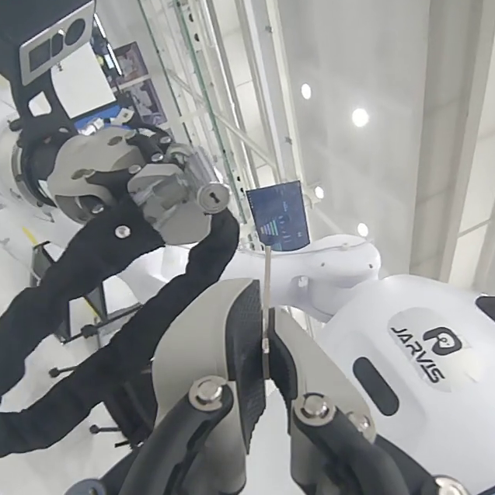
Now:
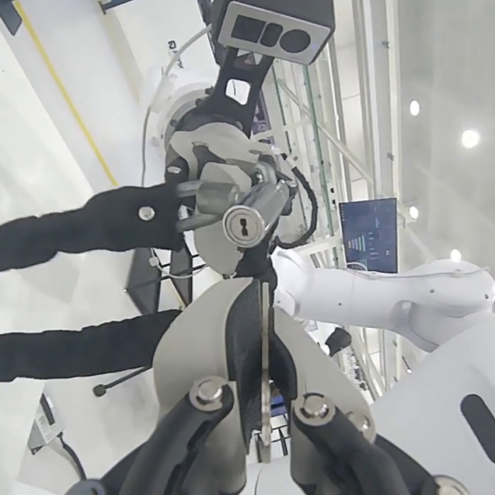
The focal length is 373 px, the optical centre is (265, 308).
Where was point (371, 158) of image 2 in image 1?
[271, 144]
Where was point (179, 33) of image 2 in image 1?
hidden
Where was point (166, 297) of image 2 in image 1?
[81, 310]
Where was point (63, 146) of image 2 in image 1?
out of view
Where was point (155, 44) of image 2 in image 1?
hidden
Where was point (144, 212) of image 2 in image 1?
moved
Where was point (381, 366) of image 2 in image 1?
hidden
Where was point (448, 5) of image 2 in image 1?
out of view
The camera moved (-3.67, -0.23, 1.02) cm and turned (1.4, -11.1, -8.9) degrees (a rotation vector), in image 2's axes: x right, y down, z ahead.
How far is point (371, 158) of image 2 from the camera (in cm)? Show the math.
Match in image 1: (271, 144)
Lens distortion: small
Without the rotation = (271, 144) rotated by (-1.4, 11.1, 8.9) degrees = (369, 159)
Disparity in x = 369 − 371 = -2 px, too small to triangulate
Depth by eye ≈ 565.6 cm
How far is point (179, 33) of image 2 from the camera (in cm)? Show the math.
Match in image 1: hidden, so can't triangulate
Depth by eye ≈ 393.1 cm
